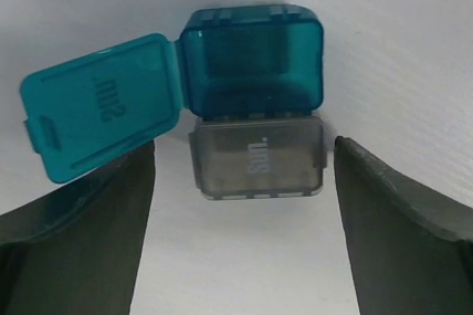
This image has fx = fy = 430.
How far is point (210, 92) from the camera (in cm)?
11.6
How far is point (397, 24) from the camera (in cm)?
13.2
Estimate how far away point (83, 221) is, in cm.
8.5
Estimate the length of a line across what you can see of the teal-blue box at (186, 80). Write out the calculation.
Physical size ≈ 7.1 cm
Endpoints: (26, 126), (323, 42)
Size in pixels = √((323 − 26)² + (126 − 42)²) = 309 px
